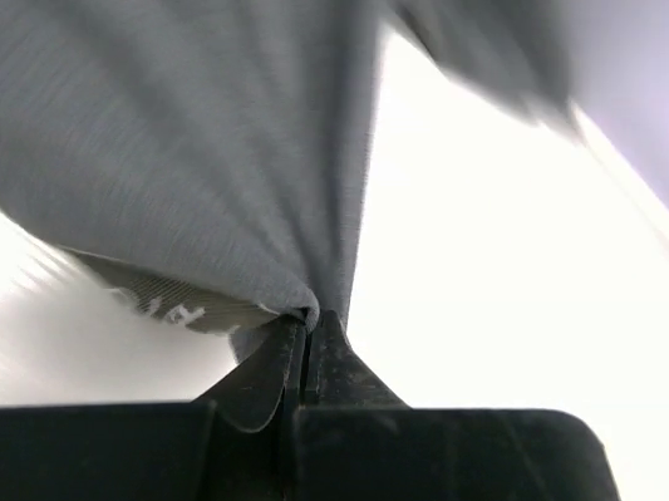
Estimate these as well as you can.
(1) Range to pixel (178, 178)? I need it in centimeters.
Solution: 18.2 cm.
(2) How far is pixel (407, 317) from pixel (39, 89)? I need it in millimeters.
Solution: 165 mm.
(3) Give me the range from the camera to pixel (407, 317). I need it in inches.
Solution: 8.6 in.
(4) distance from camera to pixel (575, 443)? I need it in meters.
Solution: 0.032 m.
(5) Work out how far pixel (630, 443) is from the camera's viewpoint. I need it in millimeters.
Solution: 280 mm.
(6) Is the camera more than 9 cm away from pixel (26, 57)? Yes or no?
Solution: Yes.
